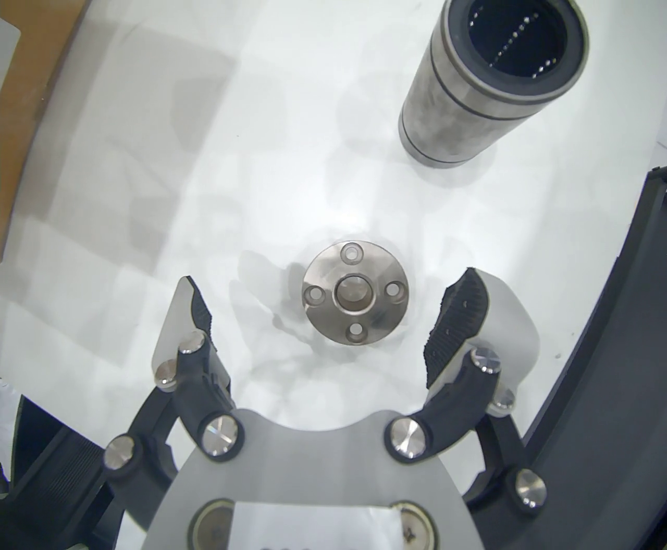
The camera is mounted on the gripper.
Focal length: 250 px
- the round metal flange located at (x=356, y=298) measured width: 6 centimeters
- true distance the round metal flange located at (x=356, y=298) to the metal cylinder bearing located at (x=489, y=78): 10 centimeters
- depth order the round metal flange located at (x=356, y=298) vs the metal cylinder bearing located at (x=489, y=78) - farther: the round metal flange
